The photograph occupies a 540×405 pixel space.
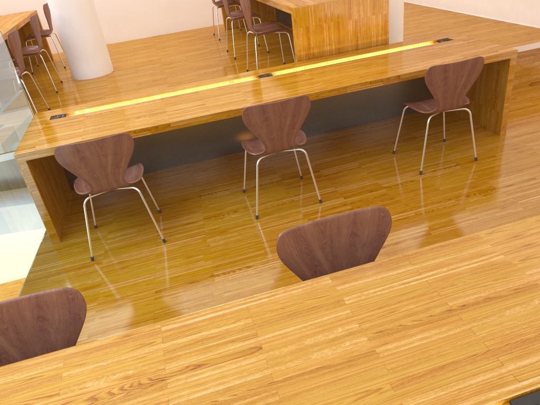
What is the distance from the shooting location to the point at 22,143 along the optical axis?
2.69m

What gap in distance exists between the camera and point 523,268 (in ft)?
4.26

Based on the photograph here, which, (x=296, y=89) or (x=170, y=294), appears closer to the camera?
(x=170, y=294)

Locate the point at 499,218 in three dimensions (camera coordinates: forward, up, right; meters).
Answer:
(2.53, -0.09, 1.24)

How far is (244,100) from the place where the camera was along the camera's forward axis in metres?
2.88

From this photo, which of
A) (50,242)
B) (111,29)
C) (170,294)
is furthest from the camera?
(111,29)

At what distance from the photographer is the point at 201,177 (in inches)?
134

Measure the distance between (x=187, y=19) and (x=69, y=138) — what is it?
4513 millimetres

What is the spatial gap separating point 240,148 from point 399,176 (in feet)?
4.19

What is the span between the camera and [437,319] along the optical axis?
46.3 inches

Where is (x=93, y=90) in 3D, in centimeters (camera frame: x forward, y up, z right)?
(443, 106, -167)

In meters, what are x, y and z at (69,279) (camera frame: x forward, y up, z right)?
(2.52, -0.42, -1.08)

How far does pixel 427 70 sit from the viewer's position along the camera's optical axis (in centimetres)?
272

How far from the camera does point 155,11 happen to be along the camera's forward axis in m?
6.44

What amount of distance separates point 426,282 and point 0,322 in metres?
1.20

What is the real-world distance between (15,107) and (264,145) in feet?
5.22

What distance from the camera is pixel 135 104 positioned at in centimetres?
308

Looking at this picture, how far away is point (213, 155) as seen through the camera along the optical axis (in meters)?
3.65

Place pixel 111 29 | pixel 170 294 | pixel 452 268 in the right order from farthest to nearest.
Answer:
pixel 111 29, pixel 170 294, pixel 452 268

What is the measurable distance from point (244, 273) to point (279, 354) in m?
1.25

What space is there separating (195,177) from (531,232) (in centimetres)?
240

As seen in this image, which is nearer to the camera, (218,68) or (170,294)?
(170,294)

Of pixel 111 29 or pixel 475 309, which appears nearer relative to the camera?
pixel 475 309
